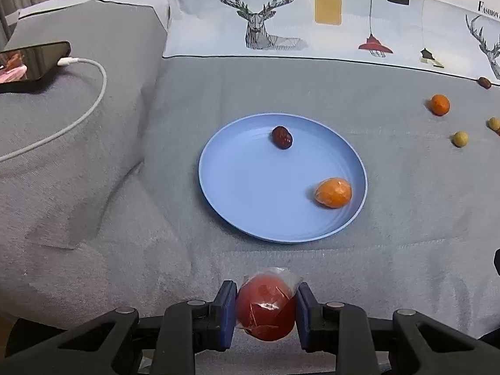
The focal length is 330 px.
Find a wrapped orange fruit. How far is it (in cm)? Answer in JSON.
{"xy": [333, 192], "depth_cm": 35.8}
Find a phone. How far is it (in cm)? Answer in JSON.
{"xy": [12, 69], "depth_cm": 24.1}
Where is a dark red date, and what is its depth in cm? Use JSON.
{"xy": [282, 137], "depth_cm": 41.3}
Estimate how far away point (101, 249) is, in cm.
25.4
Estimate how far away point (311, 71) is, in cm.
54.5
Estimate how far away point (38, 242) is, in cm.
19.8
